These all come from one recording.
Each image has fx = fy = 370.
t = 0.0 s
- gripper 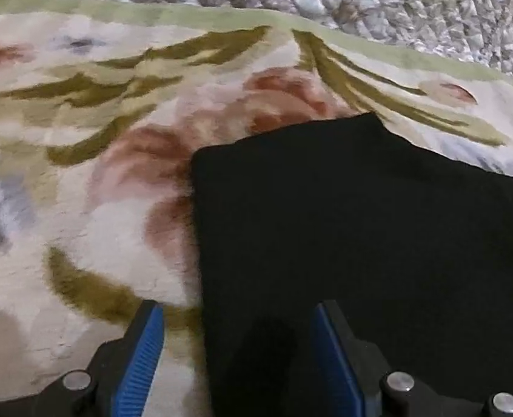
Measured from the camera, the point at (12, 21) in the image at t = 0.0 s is 27.3 centimetres away.
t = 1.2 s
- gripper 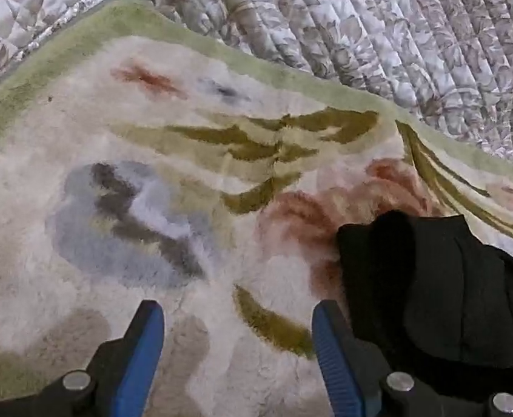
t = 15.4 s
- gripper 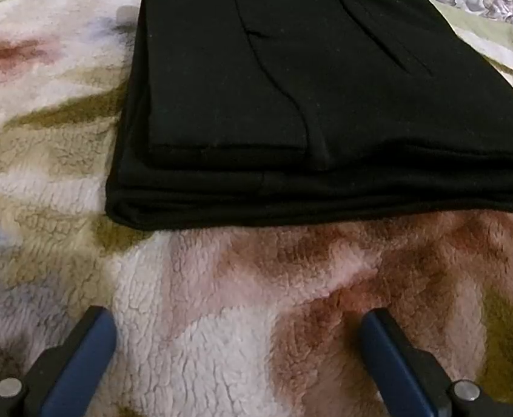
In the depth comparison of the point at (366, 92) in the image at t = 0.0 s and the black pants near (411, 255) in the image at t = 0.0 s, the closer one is the black pants near (411, 255) in the image at t = 0.0 s.
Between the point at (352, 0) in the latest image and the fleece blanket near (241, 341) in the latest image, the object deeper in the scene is the point at (352, 0) in the latest image.
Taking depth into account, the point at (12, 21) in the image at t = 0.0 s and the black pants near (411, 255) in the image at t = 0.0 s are 38.8 centimetres apart.
